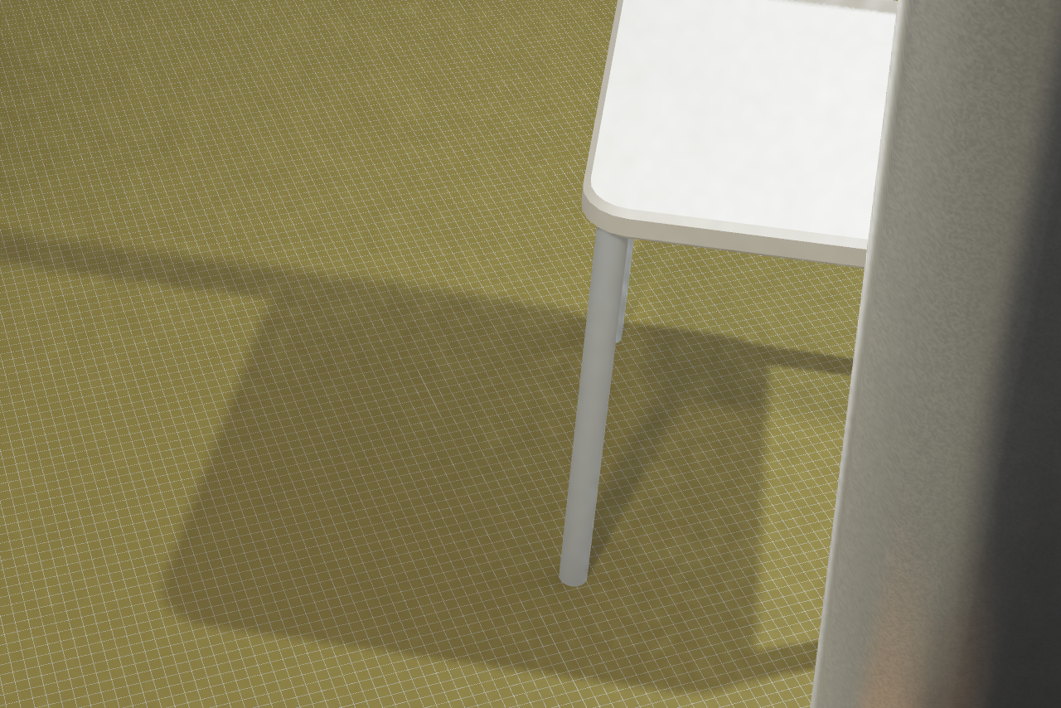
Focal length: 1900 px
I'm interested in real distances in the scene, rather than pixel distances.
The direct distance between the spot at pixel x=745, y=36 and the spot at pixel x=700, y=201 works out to 0.28 meters.
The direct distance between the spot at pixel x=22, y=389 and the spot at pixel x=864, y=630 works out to 1.78 meters.
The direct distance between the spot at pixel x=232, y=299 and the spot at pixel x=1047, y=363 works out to 1.93 meters.
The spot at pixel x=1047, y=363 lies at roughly 0.30 meters from the camera.
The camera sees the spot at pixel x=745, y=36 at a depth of 1.81 meters.
